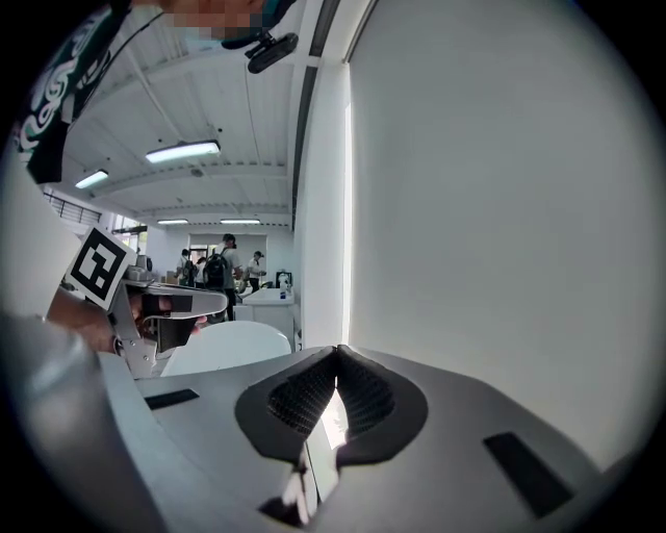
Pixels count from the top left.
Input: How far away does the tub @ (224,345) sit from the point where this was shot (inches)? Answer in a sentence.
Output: The camera is separated from the tub @ (224,345) by 37.6 in.
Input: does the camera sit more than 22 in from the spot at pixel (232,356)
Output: yep
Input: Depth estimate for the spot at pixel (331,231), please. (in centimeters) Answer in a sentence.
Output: The spot at pixel (331,231) has a depth from the camera of 60.4 cm.
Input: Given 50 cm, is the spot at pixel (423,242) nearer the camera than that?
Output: yep
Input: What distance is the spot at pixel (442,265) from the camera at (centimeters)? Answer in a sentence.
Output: The spot at pixel (442,265) has a depth from the camera of 24.4 cm.
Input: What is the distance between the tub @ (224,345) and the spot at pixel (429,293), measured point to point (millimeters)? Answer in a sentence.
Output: The distance of the tub @ (224,345) from the spot at pixel (429,293) is about 1301 mm.
